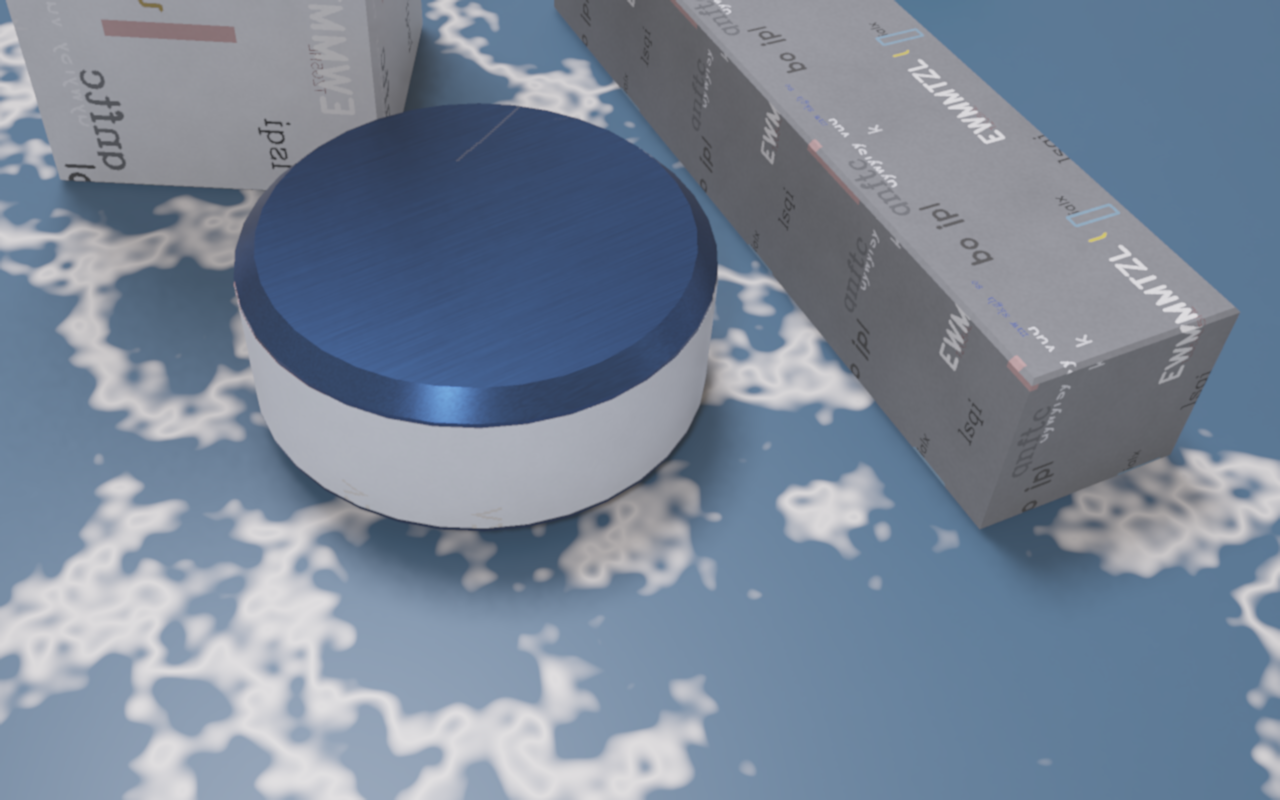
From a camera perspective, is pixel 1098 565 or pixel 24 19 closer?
pixel 1098 565

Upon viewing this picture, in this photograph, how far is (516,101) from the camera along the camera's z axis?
0.34 meters

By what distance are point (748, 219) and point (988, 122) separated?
0.175ft

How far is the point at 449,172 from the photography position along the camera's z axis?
25.8 centimetres

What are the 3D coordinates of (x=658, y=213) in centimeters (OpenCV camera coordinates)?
(0.3, -3.3, 25.3)

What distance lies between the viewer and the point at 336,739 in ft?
0.71

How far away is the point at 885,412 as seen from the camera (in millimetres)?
269

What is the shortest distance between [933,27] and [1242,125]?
0.08 m

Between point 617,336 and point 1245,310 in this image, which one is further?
point 1245,310

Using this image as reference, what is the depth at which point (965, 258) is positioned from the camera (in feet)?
0.80

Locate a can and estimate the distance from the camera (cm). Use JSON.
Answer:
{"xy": [477, 314], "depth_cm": 23.2}

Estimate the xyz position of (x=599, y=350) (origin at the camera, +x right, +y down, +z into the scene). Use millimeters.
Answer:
(-7, -8, 228)

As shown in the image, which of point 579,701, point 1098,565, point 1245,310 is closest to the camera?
point 579,701

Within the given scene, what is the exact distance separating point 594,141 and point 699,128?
46 millimetres

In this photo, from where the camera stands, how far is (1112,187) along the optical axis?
1.063ft

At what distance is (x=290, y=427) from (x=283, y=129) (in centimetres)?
8.3

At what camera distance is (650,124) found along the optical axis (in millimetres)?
329

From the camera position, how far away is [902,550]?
9.74 inches
